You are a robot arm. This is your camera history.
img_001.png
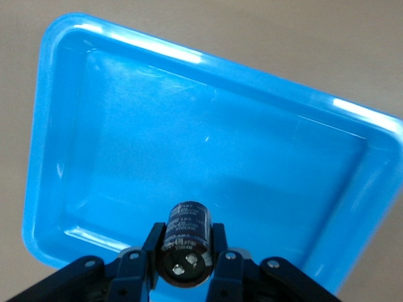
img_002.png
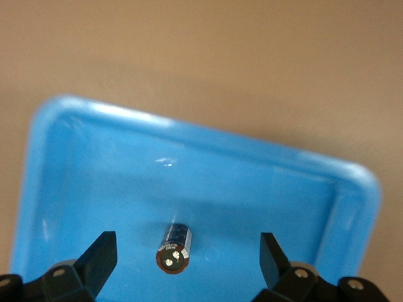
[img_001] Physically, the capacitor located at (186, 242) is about two inches in length.
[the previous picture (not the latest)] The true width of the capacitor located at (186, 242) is one inch.
